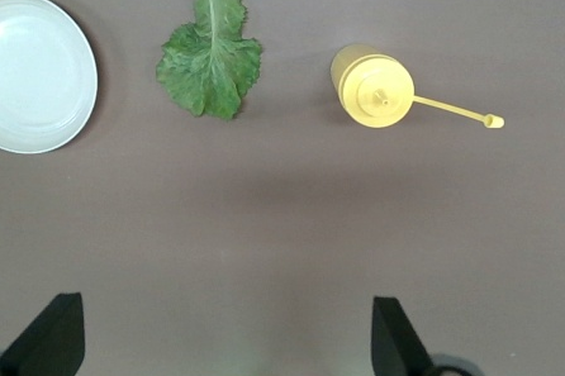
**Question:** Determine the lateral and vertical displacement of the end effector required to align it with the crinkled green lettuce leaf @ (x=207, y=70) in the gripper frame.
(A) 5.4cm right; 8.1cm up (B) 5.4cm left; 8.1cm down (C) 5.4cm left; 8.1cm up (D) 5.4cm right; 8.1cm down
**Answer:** C

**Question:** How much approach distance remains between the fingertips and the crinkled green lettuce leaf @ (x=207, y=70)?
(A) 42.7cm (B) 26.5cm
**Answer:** A

